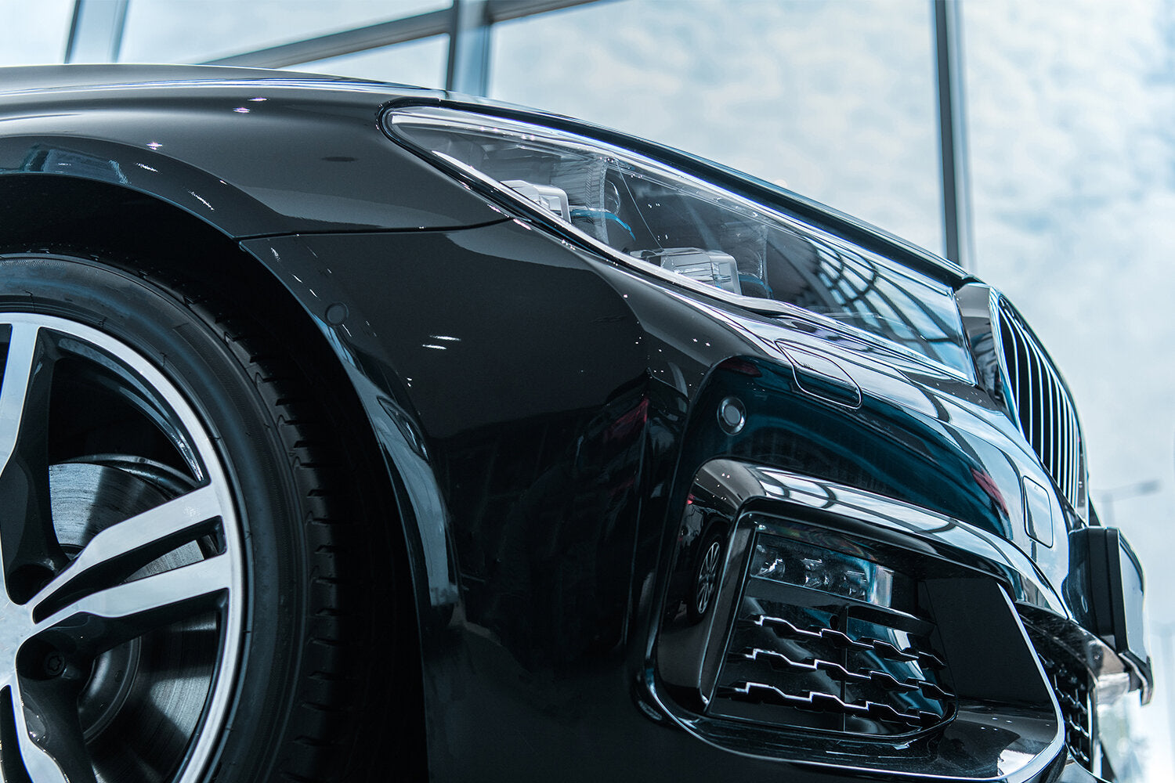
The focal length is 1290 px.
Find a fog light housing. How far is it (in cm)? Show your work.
Pixel: (822, 569)
Opposite edges: (754, 552), (892, 588)
Apparent size = sqrt((892 - 754)**2 + (588 - 552)**2) = 143 px
Actual size ~ 12.8 cm
Depth = focal length * actual size / apparent size = 1290 * 12.8 / 143 = 115.5 cm
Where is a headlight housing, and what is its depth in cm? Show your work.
Pixel: (685, 228)
Opposite edges: (389, 110), (963, 340)
Apparent size = sqrt((963 - 389)**2 + (340 - 110)**2) = 618 px
Actual size ~ 61.5 cm
Depth = focal length * actual size / apparent size = 1290 * 61.5 / 618 = 128.4 cm
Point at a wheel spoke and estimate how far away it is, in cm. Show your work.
Pixel: (138, 607)
Opposite edges: (41, 637), (232, 574)
Apparent size = sqrt((232 - 41)**2 + (637 - 574)**2) = 201 px
Actual size ~ 17.7 cm
Depth = focal length * actual size / apparent size = 1290 * 17.7 / 201 = 113.6 cm
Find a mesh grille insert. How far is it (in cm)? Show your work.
Pixel: (829, 665)
Opposite edges: (726, 648), (947, 686)
Apparent size = sqrt((947 - 726)**2 + (686 - 648)**2) = 224 px
Actual size ~ 20.2 cm
Depth = focal length * actual size / apparent size = 1290 * 20.2 / 224 = 116.3 cm
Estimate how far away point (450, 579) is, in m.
1.08
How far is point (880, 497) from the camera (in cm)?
115.2
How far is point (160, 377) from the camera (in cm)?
114.6
